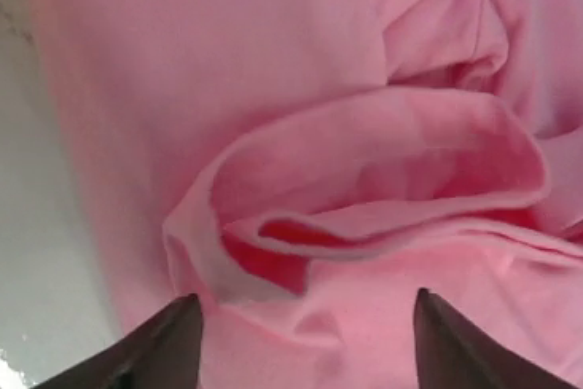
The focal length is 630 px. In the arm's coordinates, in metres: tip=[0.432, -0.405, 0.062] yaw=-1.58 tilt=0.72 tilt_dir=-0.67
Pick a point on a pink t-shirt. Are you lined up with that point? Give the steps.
Pink t-shirt: at (271, 0)
Spot straight below the gripper: (276, 280)
Offset right in the picture ≈ 0.005 m
Offset up in the picture ≈ 0.069 m
Picture right, in the arm's axes = (cos(yaw), sin(yaw)) = (cos(-1.58), sin(-1.58)) = (-0.009, -1.000)
Picture up, in the arm's axes = (-sin(yaw), cos(yaw)) = (1.000, -0.009)
Move = offset right × picture right + offset up × picture up = 0.005 × (-0.009, -1.000) + 0.069 × (1.000, -0.009) = (0.069, -0.006) m
Goal = tip + move = (0.432, -0.405) + (0.069, -0.006) = (0.501, -0.411) m
Length of the move = √(0.069² + (-0.006)²) = 0.069 m
Lined up (within 0.02 m)? 0.069 ≥ 0.02, so no
